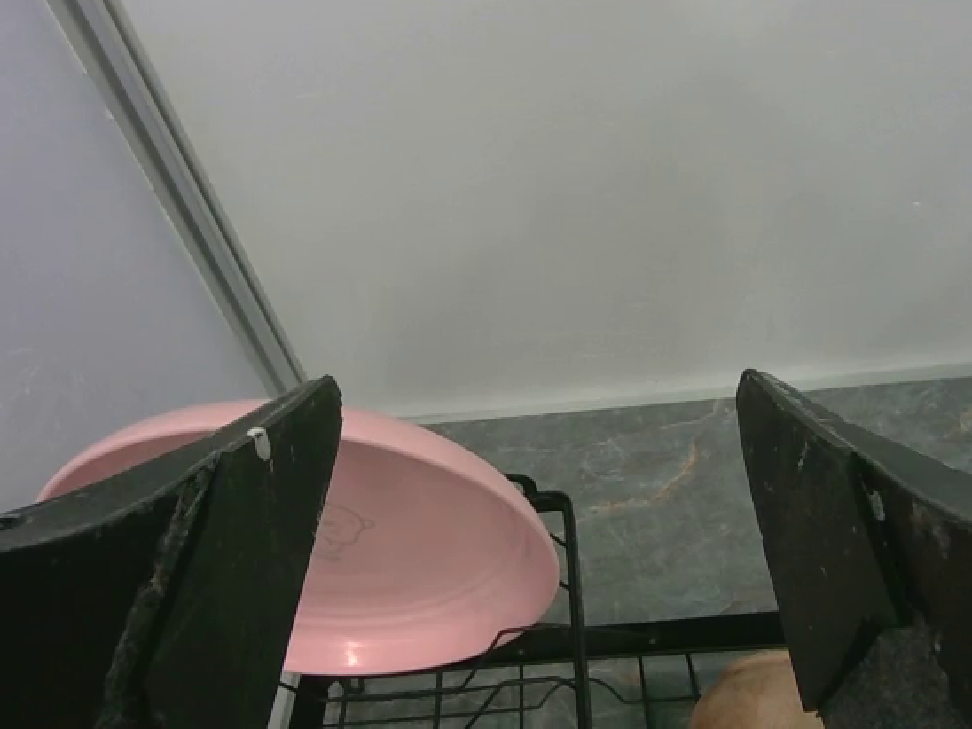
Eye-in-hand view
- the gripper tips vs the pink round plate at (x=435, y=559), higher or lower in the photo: higher
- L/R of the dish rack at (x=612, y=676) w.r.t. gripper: right
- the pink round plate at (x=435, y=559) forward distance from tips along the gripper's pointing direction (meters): 0.029
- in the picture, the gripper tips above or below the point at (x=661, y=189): below
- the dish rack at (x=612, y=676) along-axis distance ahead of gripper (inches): 1.3
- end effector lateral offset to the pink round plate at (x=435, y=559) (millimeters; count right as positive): -47
